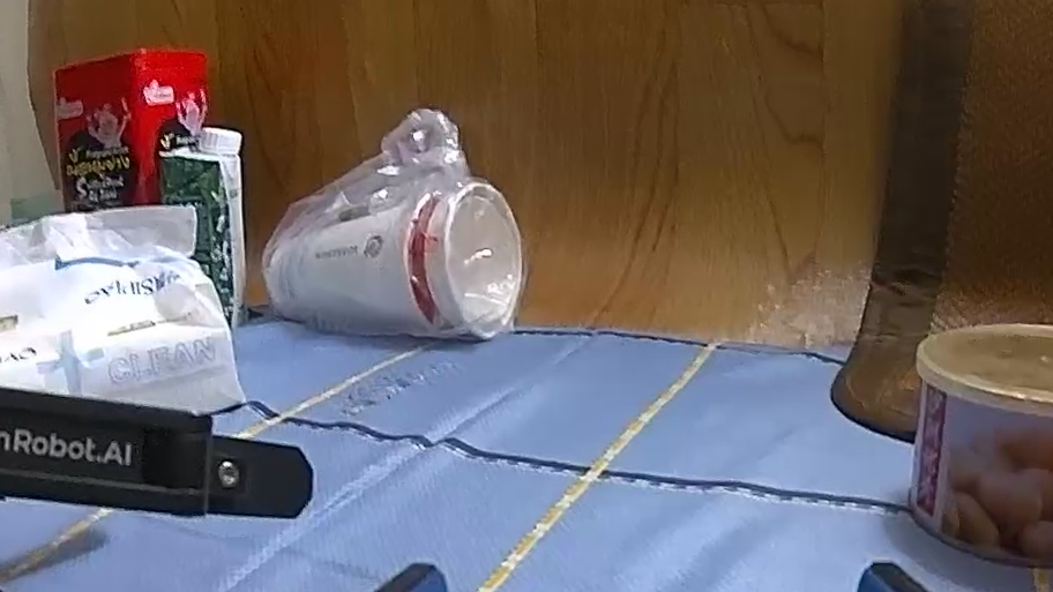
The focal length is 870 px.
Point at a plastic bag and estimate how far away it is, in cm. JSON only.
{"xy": [410, 245], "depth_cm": 45.9}
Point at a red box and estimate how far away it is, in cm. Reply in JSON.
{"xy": [121, 110], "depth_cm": 46.1}
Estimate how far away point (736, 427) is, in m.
0.35
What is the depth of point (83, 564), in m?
0.24
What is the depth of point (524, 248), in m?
0.54
